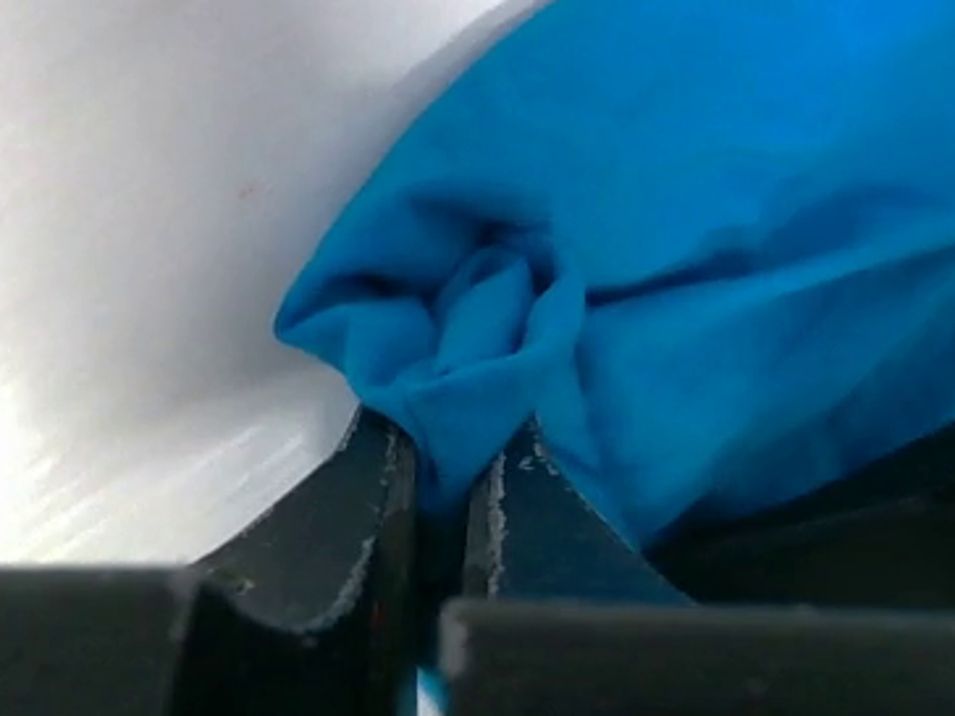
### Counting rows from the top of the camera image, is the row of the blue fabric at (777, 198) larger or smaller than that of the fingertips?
smaller

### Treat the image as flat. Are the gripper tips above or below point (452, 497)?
above

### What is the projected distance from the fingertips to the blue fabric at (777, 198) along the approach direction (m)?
approx. 0.036 meters

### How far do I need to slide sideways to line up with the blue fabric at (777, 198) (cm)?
right 5.0 centimeters

